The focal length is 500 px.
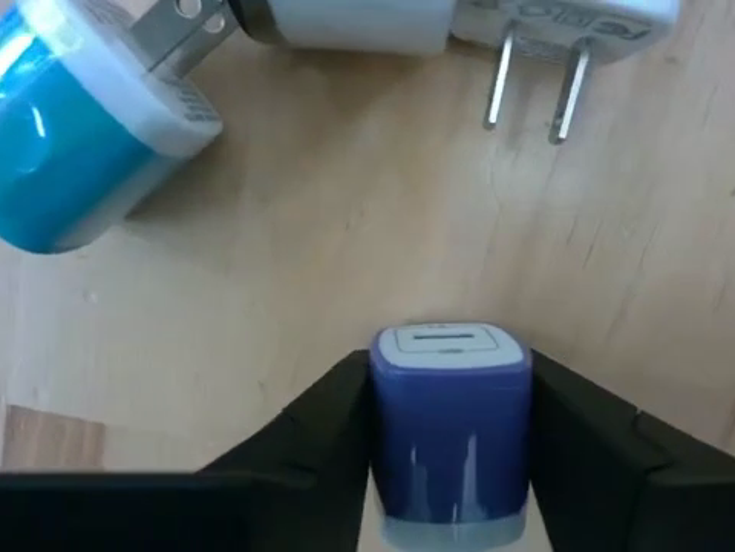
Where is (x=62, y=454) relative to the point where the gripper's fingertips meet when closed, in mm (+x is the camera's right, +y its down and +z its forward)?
(-87, 21, 8)

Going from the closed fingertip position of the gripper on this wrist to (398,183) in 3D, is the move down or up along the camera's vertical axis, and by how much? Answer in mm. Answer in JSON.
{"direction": "up", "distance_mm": 39}

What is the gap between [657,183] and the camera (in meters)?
0.098

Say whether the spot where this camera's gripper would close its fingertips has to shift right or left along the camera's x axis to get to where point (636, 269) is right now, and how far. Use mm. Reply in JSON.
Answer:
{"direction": "right", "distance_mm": 39}

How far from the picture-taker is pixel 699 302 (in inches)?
4.03

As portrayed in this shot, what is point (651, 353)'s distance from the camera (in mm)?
105

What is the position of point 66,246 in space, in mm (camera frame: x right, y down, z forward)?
(-48, -5, 82)

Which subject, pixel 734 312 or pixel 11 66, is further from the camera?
pixel 734 312

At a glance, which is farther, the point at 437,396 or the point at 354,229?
the point at 354,229

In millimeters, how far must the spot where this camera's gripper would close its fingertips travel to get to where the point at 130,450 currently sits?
74

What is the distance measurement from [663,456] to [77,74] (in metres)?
0.091

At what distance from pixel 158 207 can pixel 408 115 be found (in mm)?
54

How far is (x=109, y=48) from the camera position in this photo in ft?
0.227

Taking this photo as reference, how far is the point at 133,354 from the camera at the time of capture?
0.111 meters

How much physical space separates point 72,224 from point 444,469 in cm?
7.0

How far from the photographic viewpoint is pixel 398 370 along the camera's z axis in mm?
80

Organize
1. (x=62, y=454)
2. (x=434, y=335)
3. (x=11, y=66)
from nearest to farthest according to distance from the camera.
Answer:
(x=11, y=66) → (x=434, y=335) → (x=62, y=454)

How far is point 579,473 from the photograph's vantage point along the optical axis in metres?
0.071

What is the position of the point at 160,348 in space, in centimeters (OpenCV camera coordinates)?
(-4.5, 1.6, 11.0)

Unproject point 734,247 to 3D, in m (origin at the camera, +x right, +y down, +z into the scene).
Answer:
(0.078, -0.006, 0.100)

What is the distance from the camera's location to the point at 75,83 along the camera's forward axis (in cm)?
6.9

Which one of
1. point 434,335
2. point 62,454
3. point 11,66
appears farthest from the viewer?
point 62,454

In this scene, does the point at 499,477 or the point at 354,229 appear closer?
the point at 499,477

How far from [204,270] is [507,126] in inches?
2.70

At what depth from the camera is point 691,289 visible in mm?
102

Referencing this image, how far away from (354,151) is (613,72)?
5.3 cm

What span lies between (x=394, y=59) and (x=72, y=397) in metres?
0.100
